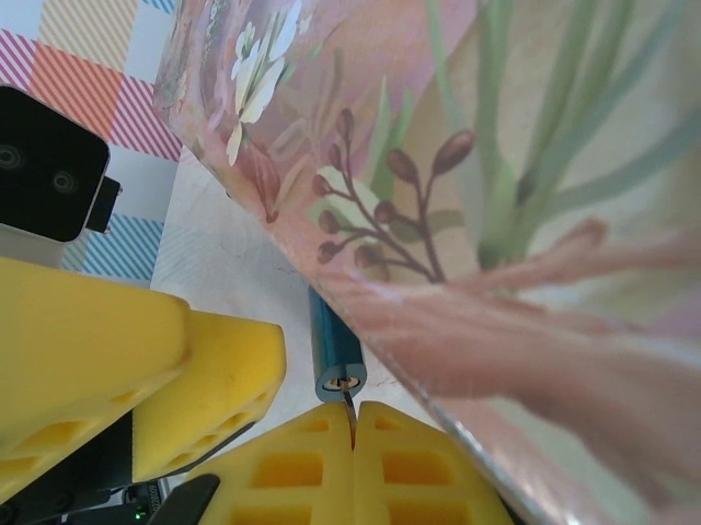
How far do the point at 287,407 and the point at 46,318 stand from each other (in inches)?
6.44

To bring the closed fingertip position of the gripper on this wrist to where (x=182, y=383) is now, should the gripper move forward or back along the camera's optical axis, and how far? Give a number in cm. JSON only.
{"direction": "forward", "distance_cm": 3.2}

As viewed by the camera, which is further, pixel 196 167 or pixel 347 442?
pixel 196 167

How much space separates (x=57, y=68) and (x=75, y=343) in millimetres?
558

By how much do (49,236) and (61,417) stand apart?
9.8 cm

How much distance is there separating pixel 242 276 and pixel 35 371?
9.10 inches

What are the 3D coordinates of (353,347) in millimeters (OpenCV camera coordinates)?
(2, 17, 87)

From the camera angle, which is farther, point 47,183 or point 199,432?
point 47,183

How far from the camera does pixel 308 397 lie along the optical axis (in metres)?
0.208

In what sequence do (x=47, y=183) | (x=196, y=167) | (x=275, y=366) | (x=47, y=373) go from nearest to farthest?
(x=47, y=373), (x=275, y=366), (x=47, y=183), (x=196, y=167)

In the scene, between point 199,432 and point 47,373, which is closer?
point 47,373

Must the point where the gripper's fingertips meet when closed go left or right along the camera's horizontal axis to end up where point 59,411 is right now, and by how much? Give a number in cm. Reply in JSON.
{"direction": "left", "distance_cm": 4.9}

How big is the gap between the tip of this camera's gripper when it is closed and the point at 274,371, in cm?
3.3

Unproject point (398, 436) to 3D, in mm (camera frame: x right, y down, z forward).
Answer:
(9, 30, 75)

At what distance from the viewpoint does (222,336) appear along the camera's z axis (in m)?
0.124

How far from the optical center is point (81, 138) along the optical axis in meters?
0.152

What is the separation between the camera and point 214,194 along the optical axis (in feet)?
1.259

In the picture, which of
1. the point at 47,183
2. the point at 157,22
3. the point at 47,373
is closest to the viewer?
the point at 47,373

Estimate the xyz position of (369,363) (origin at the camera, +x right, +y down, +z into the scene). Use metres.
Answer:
(0.010, 0.041, 0.176)

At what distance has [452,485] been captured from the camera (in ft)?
0.200

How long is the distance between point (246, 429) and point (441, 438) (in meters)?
0.086

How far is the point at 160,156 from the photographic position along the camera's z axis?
0.573m

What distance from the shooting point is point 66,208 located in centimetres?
15.0

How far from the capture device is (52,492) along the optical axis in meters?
0.123

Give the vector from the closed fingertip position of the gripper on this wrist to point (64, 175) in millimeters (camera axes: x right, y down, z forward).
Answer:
(-99, -66, 55)

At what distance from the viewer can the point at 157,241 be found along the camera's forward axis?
60.5 cm
